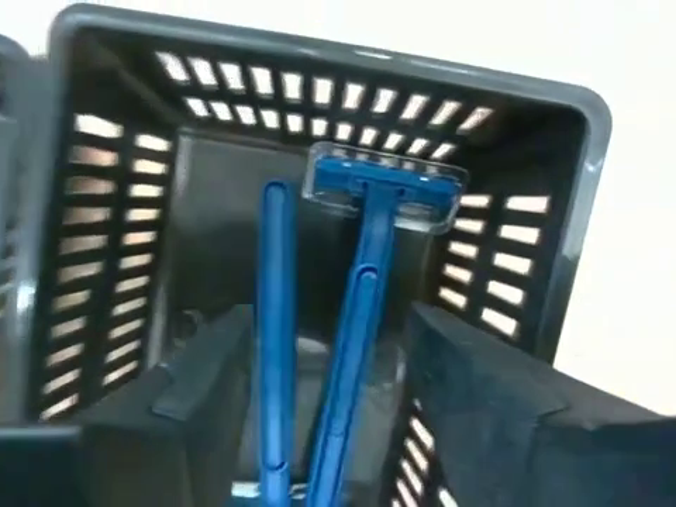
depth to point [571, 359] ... 0.152 meters.
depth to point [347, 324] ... 0.130 meters.
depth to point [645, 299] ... 0.150 meters.
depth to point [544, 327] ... 0.098 meters.
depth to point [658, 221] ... 0.147 meters.
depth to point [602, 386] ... 0.153 meters.
